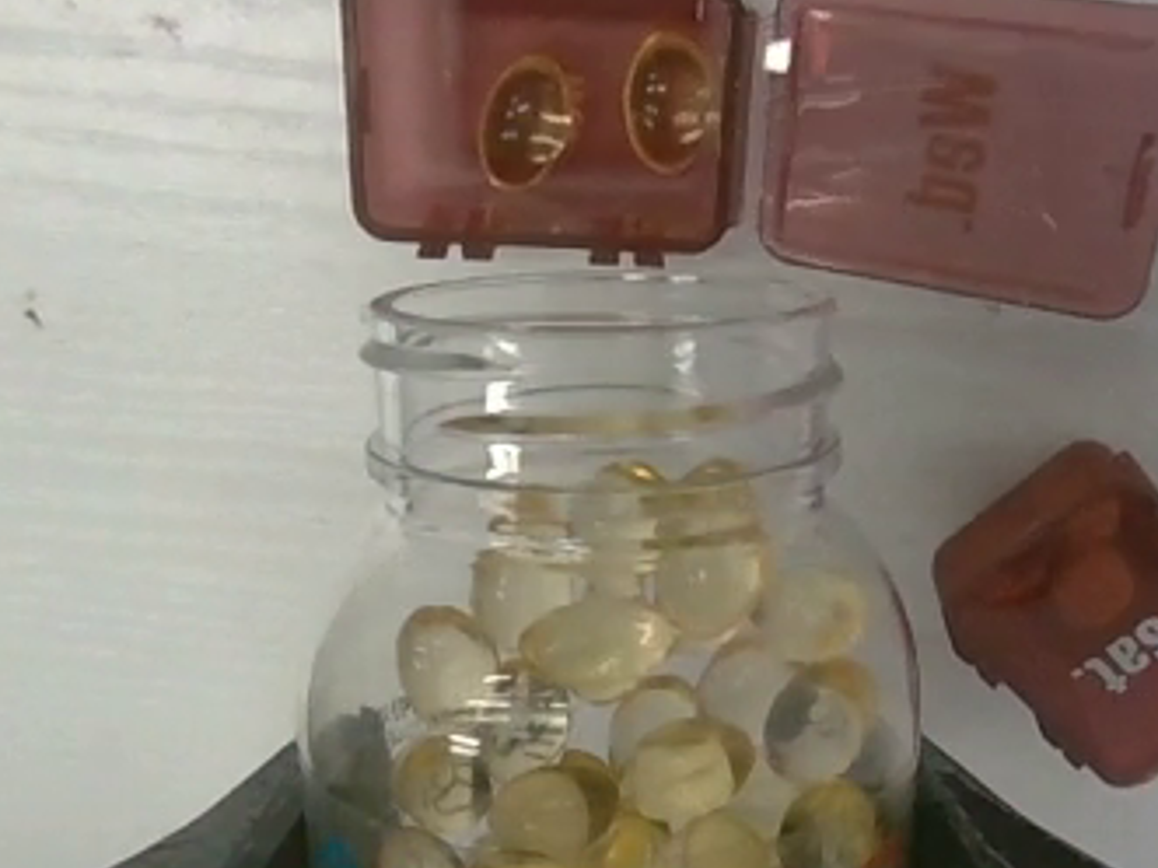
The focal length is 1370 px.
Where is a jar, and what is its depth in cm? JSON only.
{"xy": [610, 733], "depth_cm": 9.4}
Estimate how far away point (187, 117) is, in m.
0.154
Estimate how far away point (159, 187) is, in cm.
15.8
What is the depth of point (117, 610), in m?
0.188
